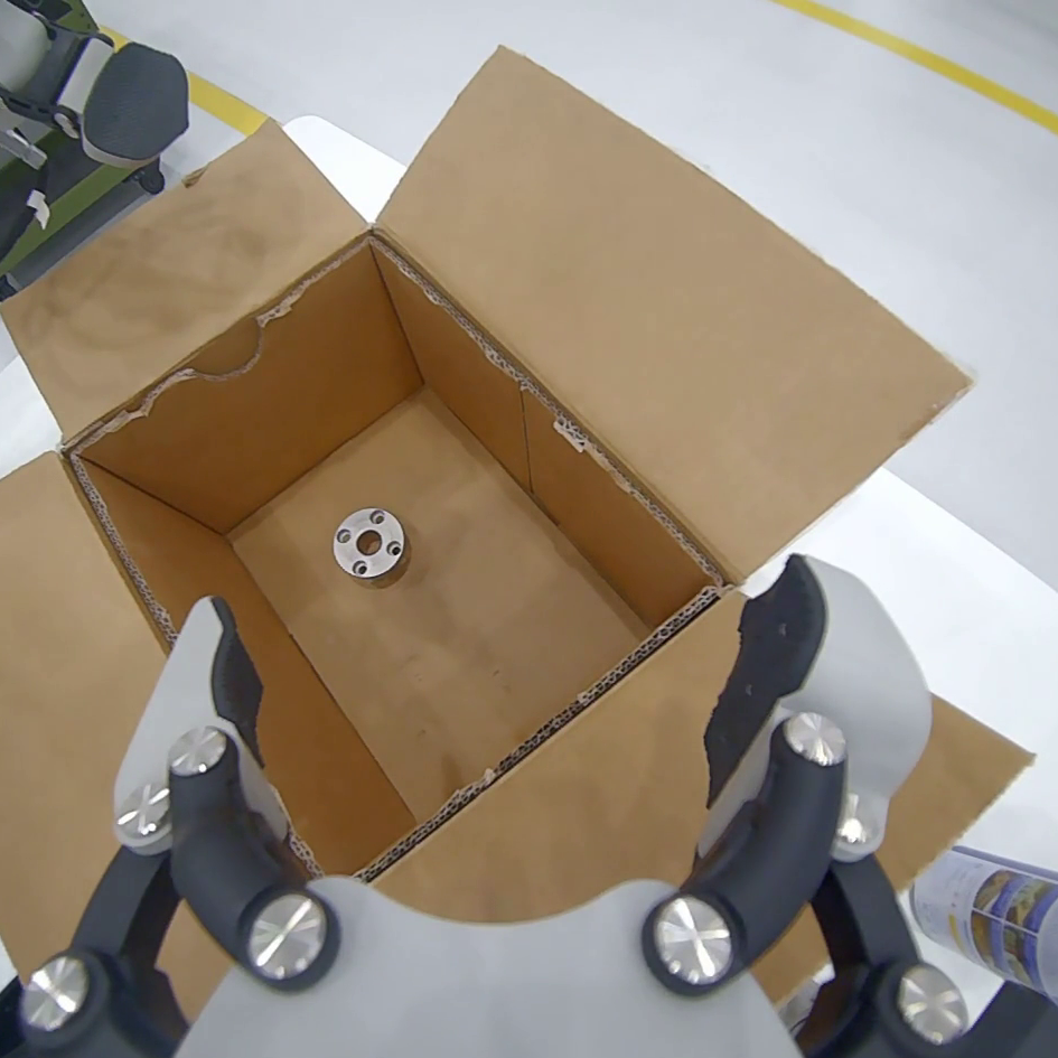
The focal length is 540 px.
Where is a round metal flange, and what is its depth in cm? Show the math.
Position in the image: (368, 543)
Edges: (345, 519), (400, 574)
Apparent size = √((400 − 345)² + (574 − 519)²) = 78 px
Actual size ≈ 6.2 cm
Distance from the camera = focal length × actual size ÷ apparent size = 540 × 6.2 ÷ 78 = 42.9 cm
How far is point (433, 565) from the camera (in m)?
0.422
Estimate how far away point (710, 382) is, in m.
0.237
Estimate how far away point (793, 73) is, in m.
1.454
